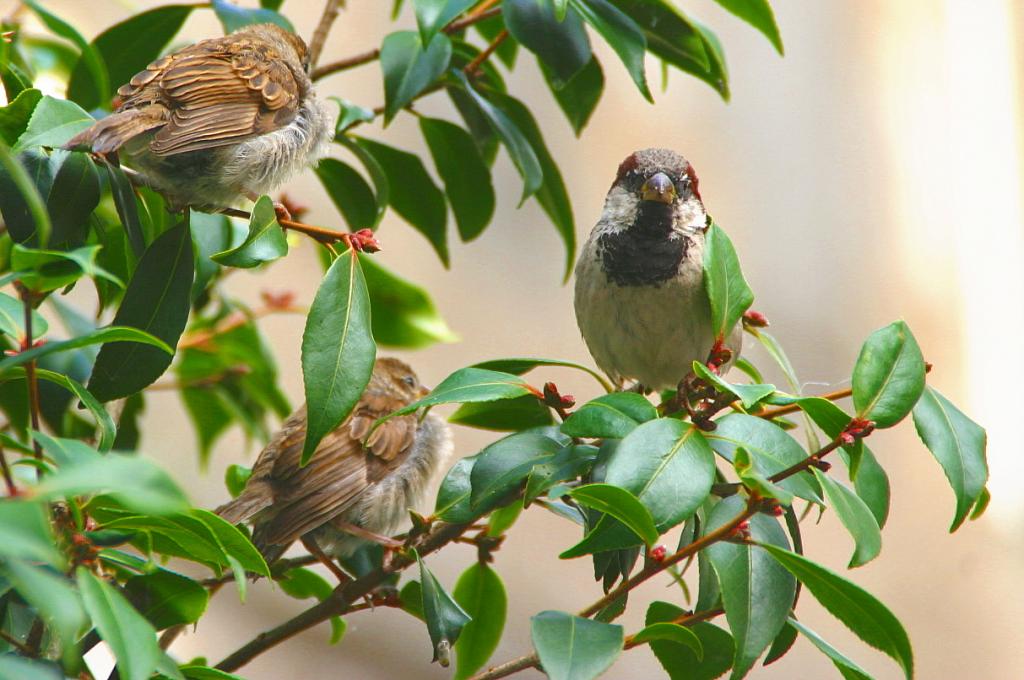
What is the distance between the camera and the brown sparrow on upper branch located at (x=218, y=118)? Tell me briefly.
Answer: Close to 29.6 inches.
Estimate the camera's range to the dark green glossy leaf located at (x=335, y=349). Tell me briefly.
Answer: 25.0 inches from the camera.
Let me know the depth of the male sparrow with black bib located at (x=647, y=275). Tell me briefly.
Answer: It's roughly 32.2 inches from the lens.
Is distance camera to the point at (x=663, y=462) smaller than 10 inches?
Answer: no
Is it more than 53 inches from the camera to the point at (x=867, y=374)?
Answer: no
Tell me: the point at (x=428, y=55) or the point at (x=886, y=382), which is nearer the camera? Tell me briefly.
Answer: It looks like the point at (x=886, y=382) is nearer.
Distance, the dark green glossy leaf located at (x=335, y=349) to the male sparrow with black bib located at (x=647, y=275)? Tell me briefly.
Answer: 8.9 inches
